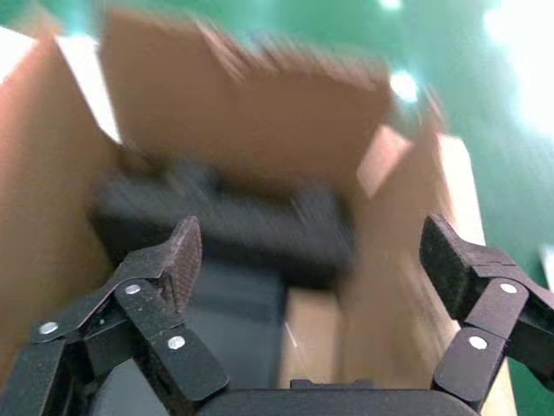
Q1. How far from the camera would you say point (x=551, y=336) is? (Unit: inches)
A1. Its depth is about 3.6 in.

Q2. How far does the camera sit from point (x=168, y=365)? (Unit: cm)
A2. 7.7 cm.

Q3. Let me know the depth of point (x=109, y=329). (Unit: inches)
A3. It's about 3.7 in away.

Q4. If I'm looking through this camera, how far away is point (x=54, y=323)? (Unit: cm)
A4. Depth: 9.3 cm.

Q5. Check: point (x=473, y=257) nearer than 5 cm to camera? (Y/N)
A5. N

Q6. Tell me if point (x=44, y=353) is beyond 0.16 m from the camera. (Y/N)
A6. N

